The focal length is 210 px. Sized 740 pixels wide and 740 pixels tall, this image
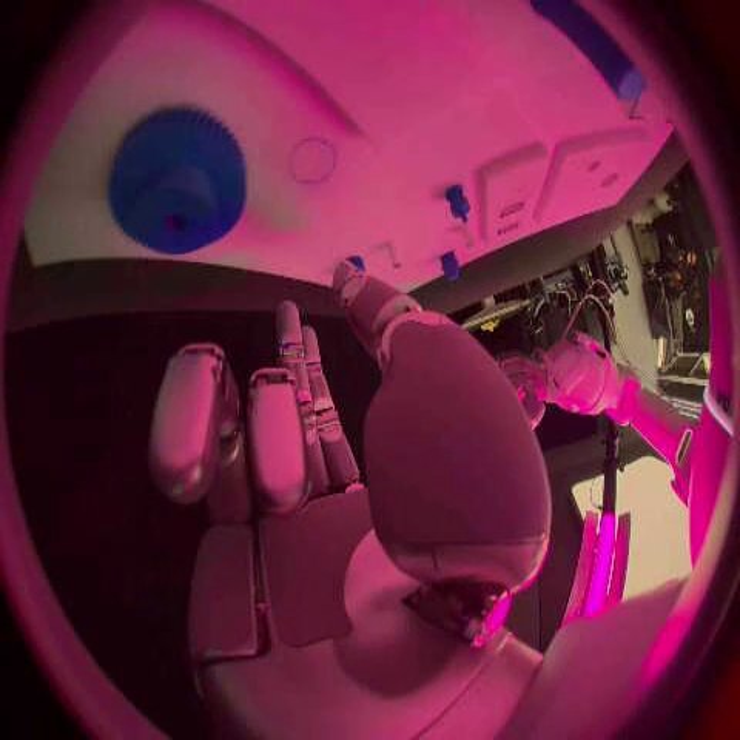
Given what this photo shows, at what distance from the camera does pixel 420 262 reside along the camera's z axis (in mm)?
224

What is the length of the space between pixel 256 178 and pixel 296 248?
0.208ft

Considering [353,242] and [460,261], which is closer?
[353,242]

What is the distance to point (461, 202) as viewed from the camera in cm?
11.7

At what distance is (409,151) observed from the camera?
8.5 centimetres

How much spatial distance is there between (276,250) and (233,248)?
0.101 feet

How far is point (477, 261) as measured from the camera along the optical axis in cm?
25.8

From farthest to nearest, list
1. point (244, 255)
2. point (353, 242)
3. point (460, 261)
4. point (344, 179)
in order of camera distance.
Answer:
point (460, 261), point (353, 242), point (244, 255), point (344, 179)

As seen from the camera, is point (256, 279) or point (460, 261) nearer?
point (256, 279)

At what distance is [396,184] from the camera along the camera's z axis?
0.349 feet

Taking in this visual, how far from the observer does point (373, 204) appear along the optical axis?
11.9cm

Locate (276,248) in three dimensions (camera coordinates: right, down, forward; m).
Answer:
(-0.061, -0.068, 0.129)

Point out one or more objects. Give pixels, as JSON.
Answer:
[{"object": "blue gear", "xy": [178, 176]}]

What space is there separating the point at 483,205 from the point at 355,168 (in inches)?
4.41

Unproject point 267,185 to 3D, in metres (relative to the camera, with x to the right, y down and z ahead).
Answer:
(-0.048, -0.073, 0.081)

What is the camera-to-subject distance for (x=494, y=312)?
4.421 feet

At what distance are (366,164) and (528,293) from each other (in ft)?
5.304

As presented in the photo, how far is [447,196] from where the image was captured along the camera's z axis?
0.121 m
